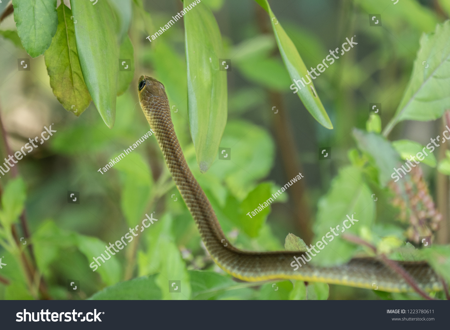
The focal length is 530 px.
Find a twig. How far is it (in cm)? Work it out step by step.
Position in the image: (390, 265)
Edges: (343, 233), (436, 299)
Size in pixels = √((436 - 343)² + (299 - 233)²) = 114 px
Real size ≈ 7.5 cm
Depth = focal length · real size / size in pixels = 530 · 7.5 / 114 = 34.9 cm
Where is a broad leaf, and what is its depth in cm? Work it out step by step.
Position in the image: (66, 66)
Edges: (59, 7), (75, 114)
Size in pixels = √((75 - 59)² + (114 - 7)²) = 108 px
Real size ≈ 8.0 cm
Depth = focal length · real size / size in pixels = 530 · 8.0 / 108 = 39.3 cm
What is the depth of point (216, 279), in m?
0.41
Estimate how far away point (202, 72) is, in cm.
34.7
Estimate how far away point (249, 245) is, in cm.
50.9
